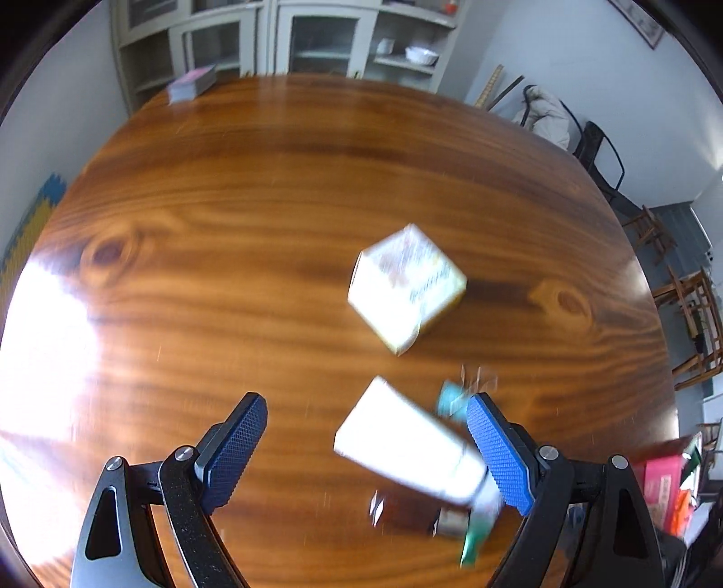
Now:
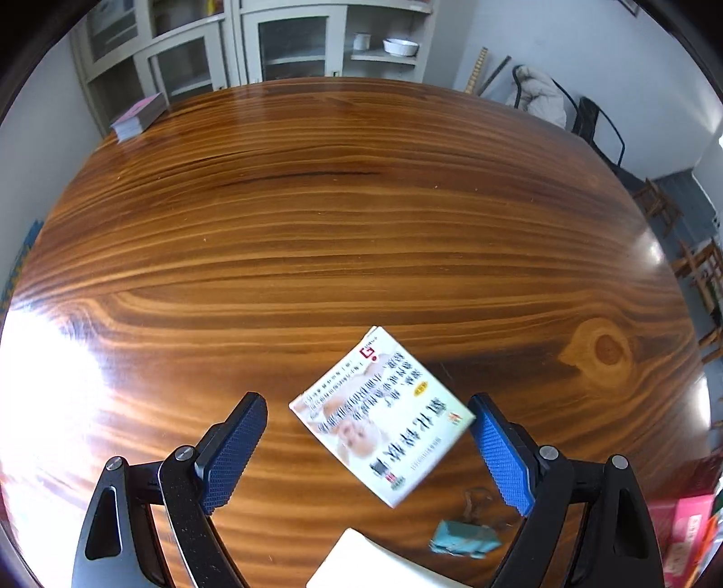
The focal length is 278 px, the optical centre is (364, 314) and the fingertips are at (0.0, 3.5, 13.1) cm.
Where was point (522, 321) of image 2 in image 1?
[500, 265]
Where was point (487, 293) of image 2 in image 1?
[476, 244]
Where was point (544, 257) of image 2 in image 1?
[523, 232]
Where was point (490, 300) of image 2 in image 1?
[478, 248]
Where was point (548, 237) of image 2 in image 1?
[527, 220]
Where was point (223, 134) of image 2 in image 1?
[265, 111]
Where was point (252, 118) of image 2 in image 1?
[293, 102]
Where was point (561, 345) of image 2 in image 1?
[529, 287]
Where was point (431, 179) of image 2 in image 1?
[440, 168]
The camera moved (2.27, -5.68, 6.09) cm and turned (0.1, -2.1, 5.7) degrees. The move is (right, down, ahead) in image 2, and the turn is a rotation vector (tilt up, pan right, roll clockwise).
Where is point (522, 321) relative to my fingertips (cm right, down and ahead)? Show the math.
In image 1: (500, 265)
Lens distortion: too large to triangulate
Estimated depth ≈ 15.0 cm
Right of the camera ≈ 9.6 cm
Down from the camera ≈ 0.4 cm
From the fingertips = (right, down, depth) − fingertips = (9.6, 0.4, 15.0) − (0.0, 3.5, 13.1) = (9.6, -3.1, 1.9) cm
Between the fingers? no
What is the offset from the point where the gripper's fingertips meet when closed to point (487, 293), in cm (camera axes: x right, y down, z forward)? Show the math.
In image 1: (476, 244)
Lens distortion: too large to triangulate
Estimated depth ≈ 15.4 cm
Right of the camera ≈ 7.3 cm
Down from the camera ≈ -1.2 cm
From the fingertips = (right, down, depth) − fingertips = (7.3, -1.2, 15.4) − (0.0, 3.5, 13.1) = (7.3, -4.7, 2.3) cm
Between the fingers? no
